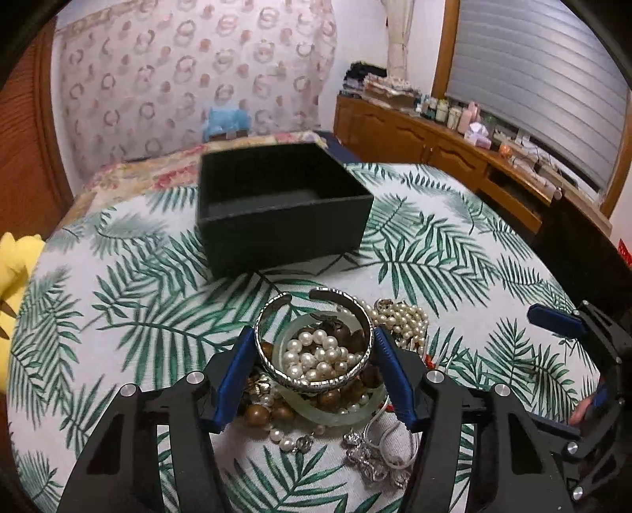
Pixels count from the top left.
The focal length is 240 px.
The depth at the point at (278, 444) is 0.106 m.
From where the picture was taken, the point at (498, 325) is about 0.172 m away.
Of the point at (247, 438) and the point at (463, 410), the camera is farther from the point at (247, 438).
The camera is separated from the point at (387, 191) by 0.303 m.
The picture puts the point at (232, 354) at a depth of 0.091 m.
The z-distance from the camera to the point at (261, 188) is 0.255 m.
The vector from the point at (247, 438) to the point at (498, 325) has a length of 0.219 m.
